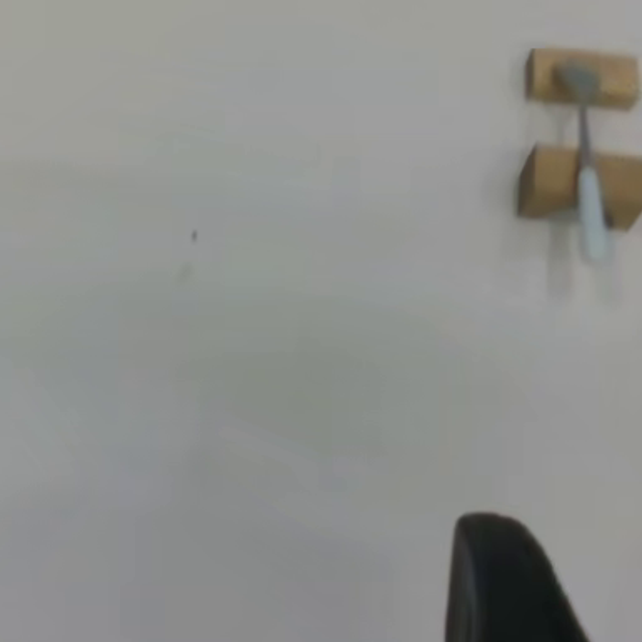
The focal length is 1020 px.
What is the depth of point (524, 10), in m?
0.64
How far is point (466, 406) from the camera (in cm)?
52.3
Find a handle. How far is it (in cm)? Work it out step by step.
Location: (589, 199)
Edge pixels: (589, 166), (598, 263)
Apparent span = sqrt((598 - 589)^2 + (263 - 166)^2) = 97 px
Physical span ≈ 5.2 cm
Distance = focal length * physical span / apparent span = 1020 * 5.2 / 97 = 54.7 cm
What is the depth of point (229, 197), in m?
0.58
